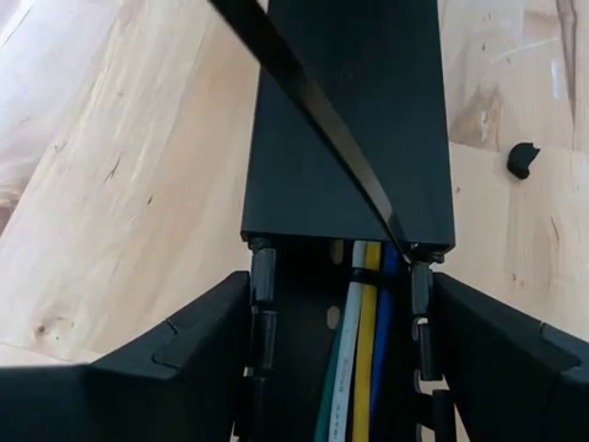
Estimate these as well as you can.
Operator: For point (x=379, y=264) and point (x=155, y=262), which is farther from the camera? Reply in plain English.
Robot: As for point (x=379, y=264) and point (x=155, y=262), the farther away is point (x=155, y=262).
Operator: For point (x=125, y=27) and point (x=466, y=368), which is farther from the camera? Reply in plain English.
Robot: As for point (x=125, y=27) and point (x=466, y=368), the farther away is point (x=125, y=27).
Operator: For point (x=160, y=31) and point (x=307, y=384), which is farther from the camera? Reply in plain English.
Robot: As for point (x=160, y=31) and point (x=307, y=384), the farther away is point (x=160, y=31).
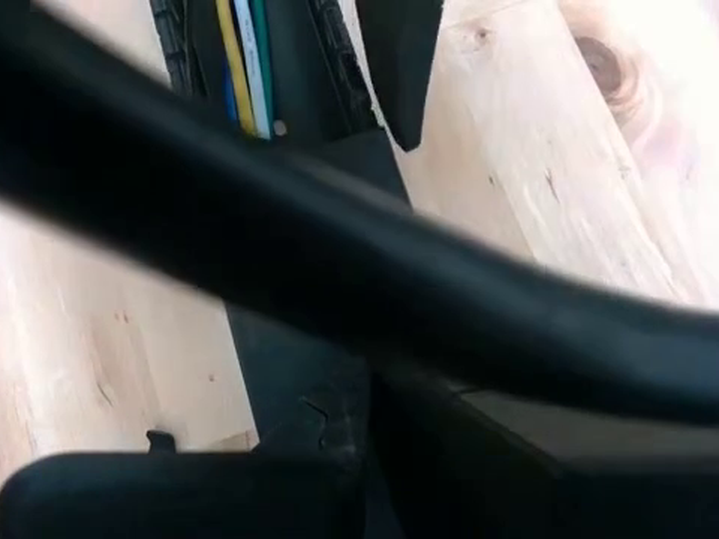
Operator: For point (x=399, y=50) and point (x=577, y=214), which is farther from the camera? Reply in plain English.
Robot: As for point (x=399, y=50) and point (x=577, y=214), the farther away is point (x=577, y=214).
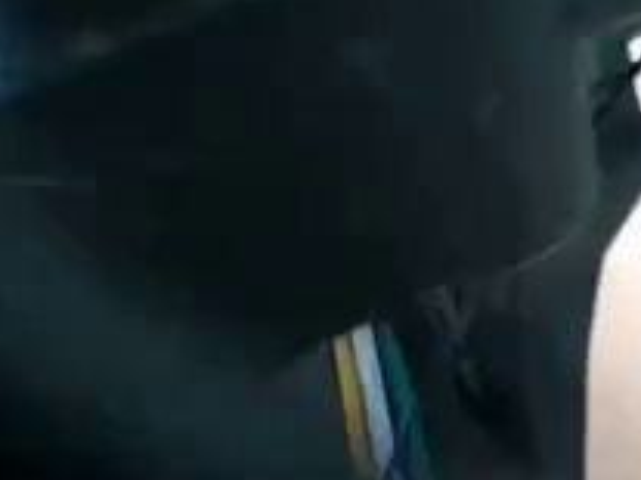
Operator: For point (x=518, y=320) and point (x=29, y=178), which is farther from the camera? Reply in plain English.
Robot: As for point (x=518, y=320) and point (x=29, y=178), the farther away is point (x=518, y=320).
